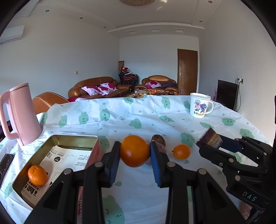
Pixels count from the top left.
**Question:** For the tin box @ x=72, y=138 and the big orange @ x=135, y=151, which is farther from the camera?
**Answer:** the tin box

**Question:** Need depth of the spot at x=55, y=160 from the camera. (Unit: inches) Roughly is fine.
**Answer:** 8 inches

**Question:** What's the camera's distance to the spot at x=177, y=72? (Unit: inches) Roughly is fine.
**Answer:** 151 inches

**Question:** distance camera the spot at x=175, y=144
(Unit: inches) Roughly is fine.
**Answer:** 10 inches

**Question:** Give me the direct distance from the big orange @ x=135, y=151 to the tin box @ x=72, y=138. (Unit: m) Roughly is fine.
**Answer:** 0.20 meters

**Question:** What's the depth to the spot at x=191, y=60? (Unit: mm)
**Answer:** 3428 millimeters

